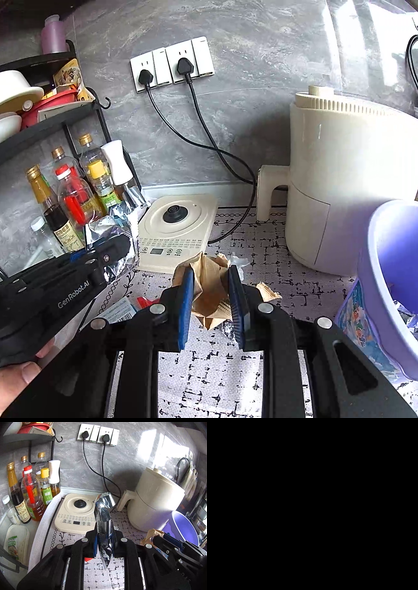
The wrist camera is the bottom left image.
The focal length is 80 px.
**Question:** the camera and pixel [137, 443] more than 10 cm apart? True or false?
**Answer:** true

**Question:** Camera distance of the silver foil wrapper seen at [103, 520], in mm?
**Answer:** 89 mm

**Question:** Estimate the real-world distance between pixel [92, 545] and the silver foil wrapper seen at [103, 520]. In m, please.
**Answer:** 0.030 m

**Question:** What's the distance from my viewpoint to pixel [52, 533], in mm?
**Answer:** 241 mm

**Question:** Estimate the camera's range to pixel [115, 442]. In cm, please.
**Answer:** 27.2 cm

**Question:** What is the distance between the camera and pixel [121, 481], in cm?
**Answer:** 41.2 cm

